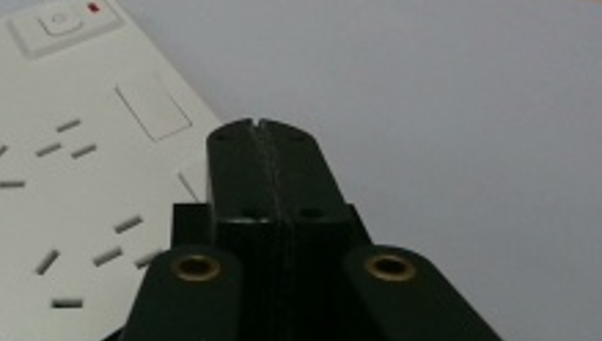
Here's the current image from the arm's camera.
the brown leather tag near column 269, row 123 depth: Can't see any brown leather tag
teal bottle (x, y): Not found
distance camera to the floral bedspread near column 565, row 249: Not in frame
